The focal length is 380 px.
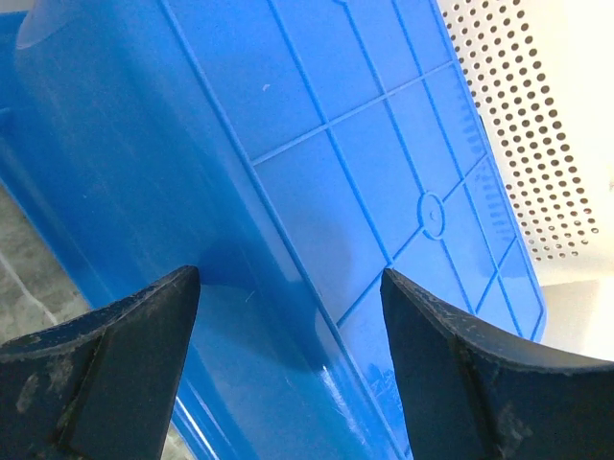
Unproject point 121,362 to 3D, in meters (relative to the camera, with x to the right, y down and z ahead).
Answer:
(-0.043, 0.031, 0.088)

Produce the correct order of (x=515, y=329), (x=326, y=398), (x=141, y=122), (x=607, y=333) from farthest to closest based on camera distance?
(x=607, y=333), (x=515, y=329), (x=326, y=398), (x=141, y=122)

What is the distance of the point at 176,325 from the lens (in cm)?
12.3

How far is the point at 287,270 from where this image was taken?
0.446 ft

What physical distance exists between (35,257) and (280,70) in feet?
0.524

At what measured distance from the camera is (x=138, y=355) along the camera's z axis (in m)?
0.097

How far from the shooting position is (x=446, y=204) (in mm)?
242

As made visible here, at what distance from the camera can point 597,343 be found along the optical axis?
0.405 m

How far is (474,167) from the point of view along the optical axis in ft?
0.918

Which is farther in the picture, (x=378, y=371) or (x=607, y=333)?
(x=607, y=333)

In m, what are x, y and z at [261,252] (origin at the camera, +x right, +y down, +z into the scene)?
(-0.016, 0.007, 0.132)

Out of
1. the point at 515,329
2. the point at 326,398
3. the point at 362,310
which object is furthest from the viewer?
the point at 515,329

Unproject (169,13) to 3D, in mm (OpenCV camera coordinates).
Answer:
(-44, -70, 119)

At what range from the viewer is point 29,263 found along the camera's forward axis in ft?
0.635

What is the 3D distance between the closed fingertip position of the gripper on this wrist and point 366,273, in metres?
0.039

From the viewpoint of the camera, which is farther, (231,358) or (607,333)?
(607,333)

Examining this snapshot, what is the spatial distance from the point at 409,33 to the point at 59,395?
10.24 inches

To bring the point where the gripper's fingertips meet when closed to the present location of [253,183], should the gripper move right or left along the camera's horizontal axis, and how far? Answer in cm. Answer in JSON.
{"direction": "left", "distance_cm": 1.9}

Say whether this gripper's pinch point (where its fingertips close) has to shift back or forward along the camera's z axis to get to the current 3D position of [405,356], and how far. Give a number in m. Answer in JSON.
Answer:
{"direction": "back", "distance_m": 0.034}

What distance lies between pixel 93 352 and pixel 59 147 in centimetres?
11.4

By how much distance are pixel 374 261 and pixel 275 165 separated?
70 millimetres

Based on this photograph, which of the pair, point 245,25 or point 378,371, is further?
point 378,371

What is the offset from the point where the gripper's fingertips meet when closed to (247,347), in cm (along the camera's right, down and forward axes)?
(-2.6, 2.9, 0.7)

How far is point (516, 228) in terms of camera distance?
31.8 cm

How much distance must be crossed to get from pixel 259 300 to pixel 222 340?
0.036 meters

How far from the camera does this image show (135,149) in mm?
135

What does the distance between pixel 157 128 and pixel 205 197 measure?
28 mm
